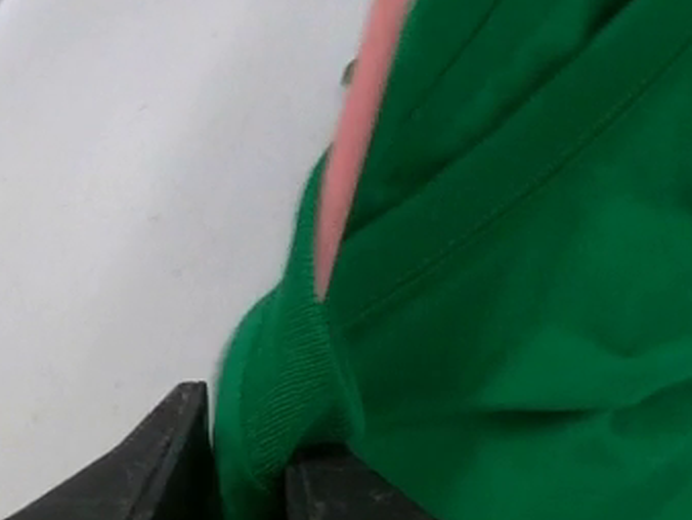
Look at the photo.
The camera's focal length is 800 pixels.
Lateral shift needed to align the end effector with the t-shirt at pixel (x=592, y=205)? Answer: right 69mm
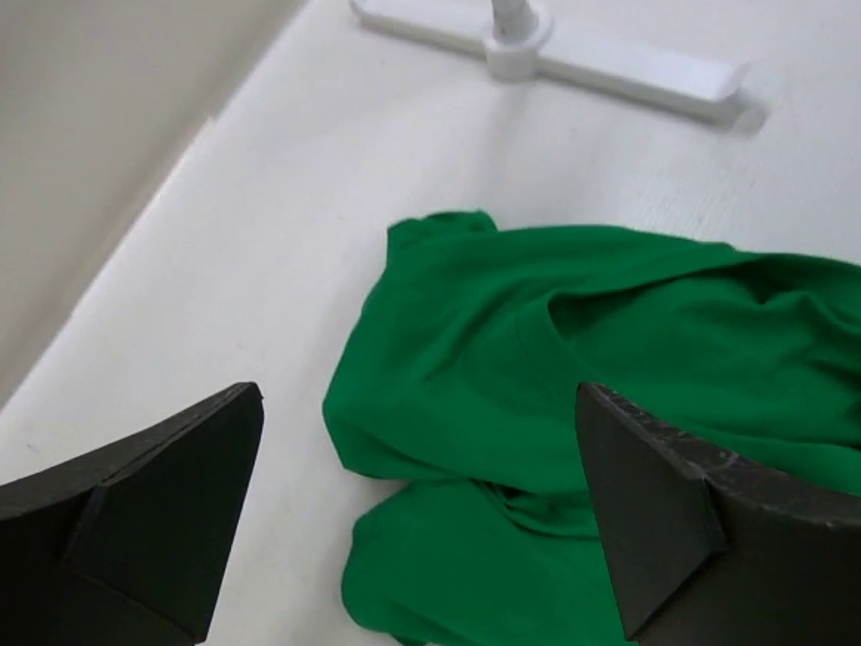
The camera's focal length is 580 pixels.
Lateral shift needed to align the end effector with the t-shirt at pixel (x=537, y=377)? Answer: right 53mm
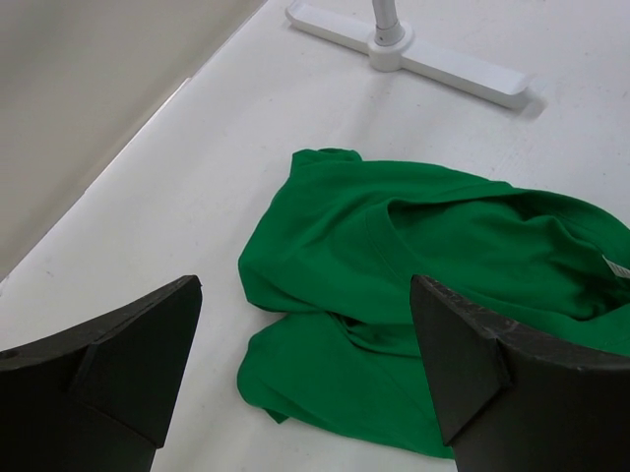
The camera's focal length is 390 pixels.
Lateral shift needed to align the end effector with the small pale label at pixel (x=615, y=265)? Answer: right 221mm
